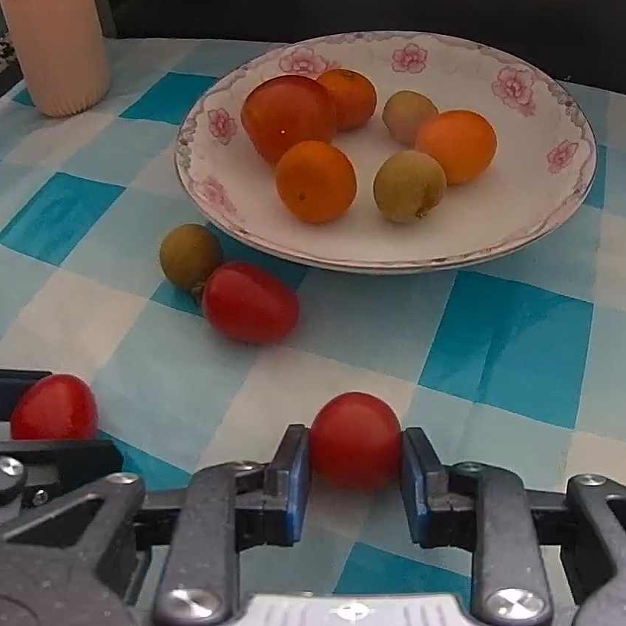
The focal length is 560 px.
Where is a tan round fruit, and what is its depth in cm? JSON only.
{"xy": [408, 183], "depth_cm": 21.1}
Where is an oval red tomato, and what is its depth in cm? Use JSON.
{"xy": [354, 437], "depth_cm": 13.6}
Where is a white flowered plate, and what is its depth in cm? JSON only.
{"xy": [540, 173], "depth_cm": 23.1}
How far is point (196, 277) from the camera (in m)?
0.208
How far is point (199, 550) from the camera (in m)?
0.068
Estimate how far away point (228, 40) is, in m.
0.361
